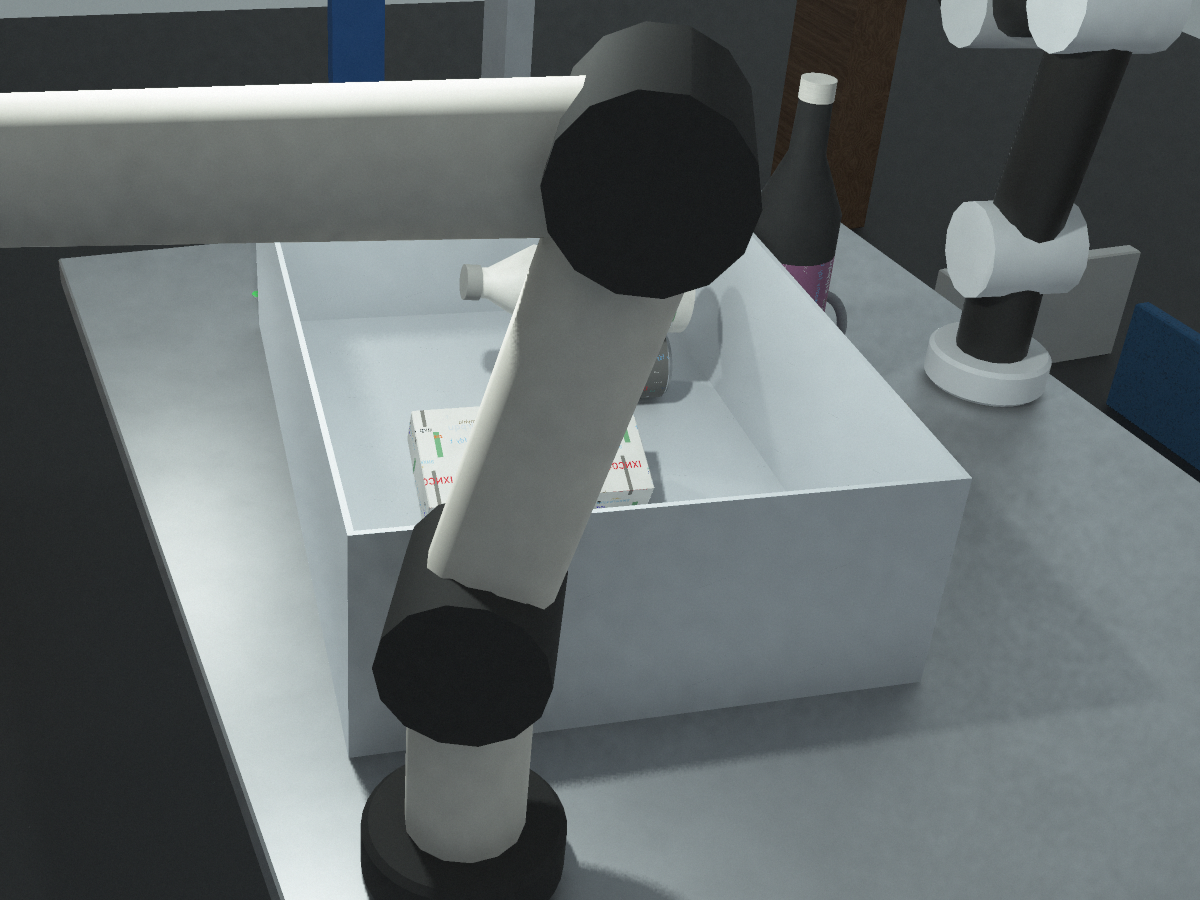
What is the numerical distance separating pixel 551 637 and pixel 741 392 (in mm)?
609

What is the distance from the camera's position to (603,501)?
116.7 centimetres

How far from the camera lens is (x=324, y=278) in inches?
55.62

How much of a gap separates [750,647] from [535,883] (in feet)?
0.774

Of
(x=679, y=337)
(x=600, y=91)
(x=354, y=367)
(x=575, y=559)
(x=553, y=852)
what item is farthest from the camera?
(x=679, y=337)

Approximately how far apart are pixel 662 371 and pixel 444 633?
0.628 meters

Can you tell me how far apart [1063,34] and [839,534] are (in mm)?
511

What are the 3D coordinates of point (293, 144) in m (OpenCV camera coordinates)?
(-0.129, -0.128, 0.629)

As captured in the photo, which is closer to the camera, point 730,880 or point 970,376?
point 730,880

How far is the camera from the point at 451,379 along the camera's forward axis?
1.357 meters

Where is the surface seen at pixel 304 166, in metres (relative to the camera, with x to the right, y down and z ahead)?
(-0.124, -0.119, 0.629)

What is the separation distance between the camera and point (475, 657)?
0.733 m

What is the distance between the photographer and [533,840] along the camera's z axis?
84.6 centimetres

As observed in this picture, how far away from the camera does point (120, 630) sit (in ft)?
8.039

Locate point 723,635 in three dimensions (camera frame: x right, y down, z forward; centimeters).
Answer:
(8.0, 12.1, 97.4)

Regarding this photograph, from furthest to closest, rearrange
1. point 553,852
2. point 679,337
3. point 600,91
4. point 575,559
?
point 679,337 > point 575,559 > point 553,852 > point 600,91

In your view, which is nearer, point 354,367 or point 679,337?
point 354,367

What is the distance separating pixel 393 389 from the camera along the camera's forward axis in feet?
4.373

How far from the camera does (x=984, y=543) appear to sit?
120.7 cm

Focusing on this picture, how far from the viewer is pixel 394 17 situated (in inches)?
218.99

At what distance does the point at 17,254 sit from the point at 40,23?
1.908 meters

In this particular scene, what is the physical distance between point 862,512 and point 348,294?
0.655 m

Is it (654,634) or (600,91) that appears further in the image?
(654,634)
